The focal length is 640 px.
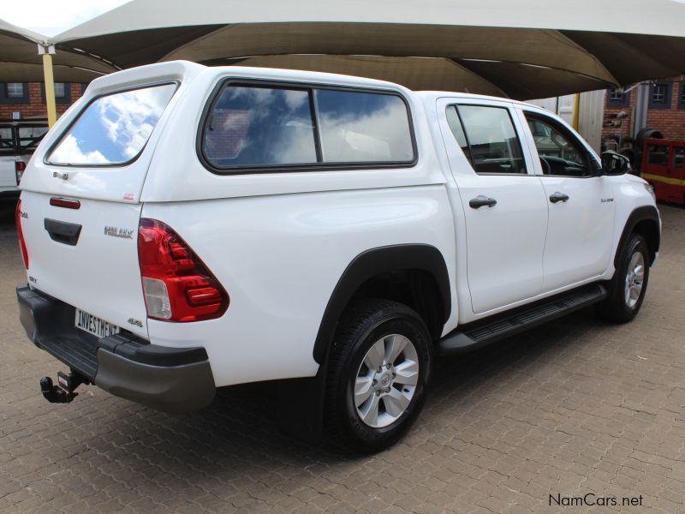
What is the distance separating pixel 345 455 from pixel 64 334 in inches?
61.9

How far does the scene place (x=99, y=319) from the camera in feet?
9.87

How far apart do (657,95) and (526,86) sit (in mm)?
10561

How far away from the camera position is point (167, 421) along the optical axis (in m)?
3.81

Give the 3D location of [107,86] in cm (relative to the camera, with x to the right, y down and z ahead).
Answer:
(-126, -91, 344)

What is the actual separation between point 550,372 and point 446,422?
3.85 feet

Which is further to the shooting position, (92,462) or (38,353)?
(38,353)

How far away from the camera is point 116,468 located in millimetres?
3289

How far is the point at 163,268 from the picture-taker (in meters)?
2.52

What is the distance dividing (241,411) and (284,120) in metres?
1.87

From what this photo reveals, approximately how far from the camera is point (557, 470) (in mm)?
3186

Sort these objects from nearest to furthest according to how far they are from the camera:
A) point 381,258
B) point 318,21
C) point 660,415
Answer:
point 381,258, point 660,415, point 318,21

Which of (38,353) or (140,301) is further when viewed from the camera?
(38,353)

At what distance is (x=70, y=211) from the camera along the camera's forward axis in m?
3.01

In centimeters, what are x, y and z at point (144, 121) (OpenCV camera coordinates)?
(-91, -62, 293)

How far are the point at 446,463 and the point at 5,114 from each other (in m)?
19.0

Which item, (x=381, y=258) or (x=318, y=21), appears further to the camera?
(x=318, y=21)

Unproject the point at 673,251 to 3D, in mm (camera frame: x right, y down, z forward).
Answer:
(4858, -82, 9391)

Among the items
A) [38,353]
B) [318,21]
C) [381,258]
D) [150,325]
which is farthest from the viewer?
[318,21]

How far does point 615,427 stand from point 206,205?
8.65 feet

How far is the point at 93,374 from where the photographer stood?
2832 mm

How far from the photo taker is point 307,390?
9.99 feet

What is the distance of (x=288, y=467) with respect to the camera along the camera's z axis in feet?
10.7
